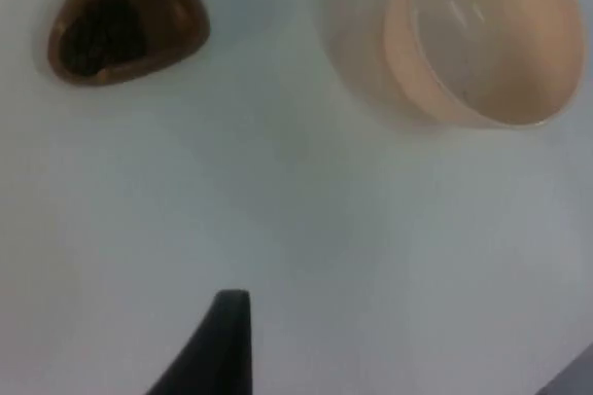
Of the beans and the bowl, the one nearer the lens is the beans.
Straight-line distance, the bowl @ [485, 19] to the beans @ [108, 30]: 28.4 cm.
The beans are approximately 4.9 cm in width.
